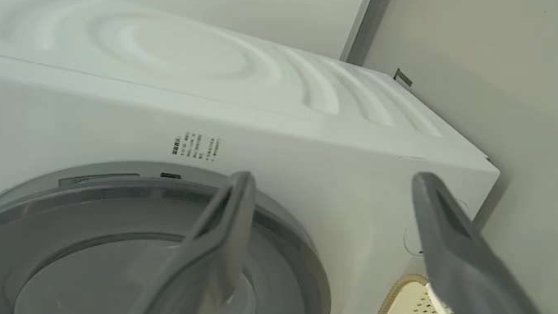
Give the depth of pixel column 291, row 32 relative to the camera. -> 977 millimetres
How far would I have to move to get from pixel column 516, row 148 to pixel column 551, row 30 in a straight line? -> 162 millimetres
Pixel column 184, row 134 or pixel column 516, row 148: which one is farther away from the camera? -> Pixel column 516, row 148
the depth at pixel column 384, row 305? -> 552 millimetres
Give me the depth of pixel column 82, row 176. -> 429 millimetres
